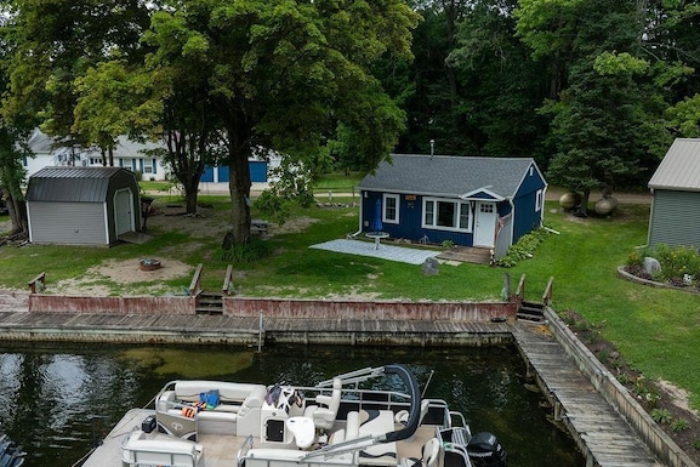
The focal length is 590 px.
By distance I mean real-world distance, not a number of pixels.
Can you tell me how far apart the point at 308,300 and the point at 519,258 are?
9871 millimetres

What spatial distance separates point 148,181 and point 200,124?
86.8 ft

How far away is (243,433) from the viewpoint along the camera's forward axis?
11442mm

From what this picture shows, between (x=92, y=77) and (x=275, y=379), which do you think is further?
(x=92, y=77)

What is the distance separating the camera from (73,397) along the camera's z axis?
14694 millimetres

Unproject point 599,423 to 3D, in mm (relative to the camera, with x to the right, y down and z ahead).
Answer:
(5360, 4089, 12803)

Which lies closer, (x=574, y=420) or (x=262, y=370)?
(x=574, y=420)

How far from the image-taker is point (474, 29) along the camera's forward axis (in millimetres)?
42886

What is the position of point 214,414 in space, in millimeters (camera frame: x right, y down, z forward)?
(-2663, 3542, 11528)

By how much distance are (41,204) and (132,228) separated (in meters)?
4.11

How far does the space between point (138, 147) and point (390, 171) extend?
98.7 ft

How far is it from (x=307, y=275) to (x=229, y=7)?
9576 mm

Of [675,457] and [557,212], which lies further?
[557,212]

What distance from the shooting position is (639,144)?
3245 centimetres

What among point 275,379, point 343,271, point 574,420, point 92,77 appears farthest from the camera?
point 343,271

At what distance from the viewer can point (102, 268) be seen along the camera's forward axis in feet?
75.3

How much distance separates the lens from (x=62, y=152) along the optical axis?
163 feet

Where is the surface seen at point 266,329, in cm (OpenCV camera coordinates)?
(-253, 290, 1785)

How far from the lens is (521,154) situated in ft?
153

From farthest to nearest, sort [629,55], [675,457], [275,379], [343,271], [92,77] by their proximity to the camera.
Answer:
[629,55] → [343,271] → [92,77] → [275,379] → [675,457]

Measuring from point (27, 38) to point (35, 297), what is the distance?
9836mm

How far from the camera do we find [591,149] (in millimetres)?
31140

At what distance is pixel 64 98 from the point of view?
21.8m
